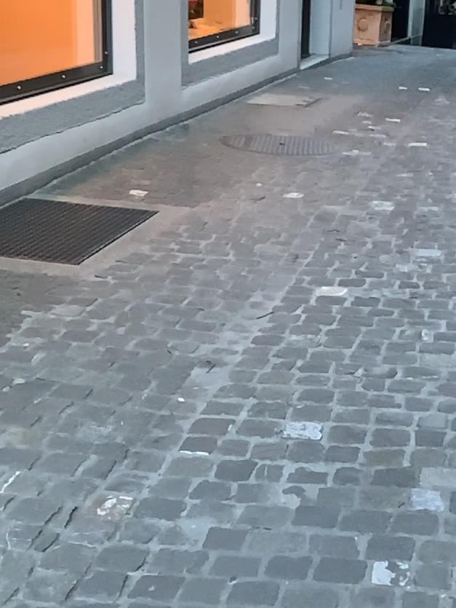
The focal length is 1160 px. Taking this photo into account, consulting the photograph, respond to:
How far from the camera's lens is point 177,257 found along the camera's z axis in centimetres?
445

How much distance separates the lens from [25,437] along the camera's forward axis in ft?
9.57

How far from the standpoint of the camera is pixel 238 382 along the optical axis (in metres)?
3.26

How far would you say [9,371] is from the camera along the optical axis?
10.9 feet

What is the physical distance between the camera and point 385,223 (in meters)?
4.92

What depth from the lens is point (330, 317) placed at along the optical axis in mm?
3776

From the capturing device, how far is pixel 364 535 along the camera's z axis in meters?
2.43

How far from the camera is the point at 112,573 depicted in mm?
2336

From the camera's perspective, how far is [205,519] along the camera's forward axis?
8.33 ft
